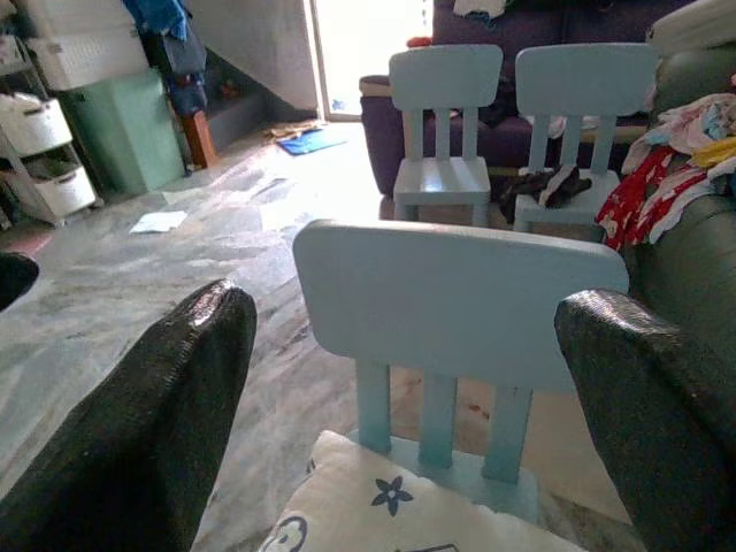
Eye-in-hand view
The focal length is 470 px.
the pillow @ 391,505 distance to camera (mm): 523
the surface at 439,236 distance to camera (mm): 484
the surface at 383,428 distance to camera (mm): 657
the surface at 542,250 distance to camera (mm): 456
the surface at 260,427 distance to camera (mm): 1078
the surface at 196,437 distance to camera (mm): 71
